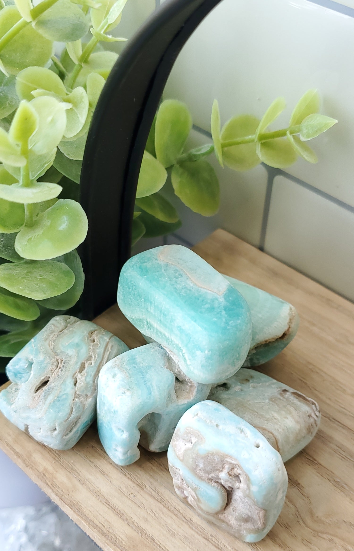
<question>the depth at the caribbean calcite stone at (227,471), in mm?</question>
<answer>172 millimetres</answer>
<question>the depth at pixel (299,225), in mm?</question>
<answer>236 millimetres</answer>
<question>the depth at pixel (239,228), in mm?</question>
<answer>256 millimetres</answer>
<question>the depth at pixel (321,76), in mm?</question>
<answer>204 millimetres</answer>
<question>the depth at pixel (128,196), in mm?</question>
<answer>206 millimetres</answer>
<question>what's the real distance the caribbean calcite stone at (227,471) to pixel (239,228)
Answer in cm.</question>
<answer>10.3 centimetres</answer>
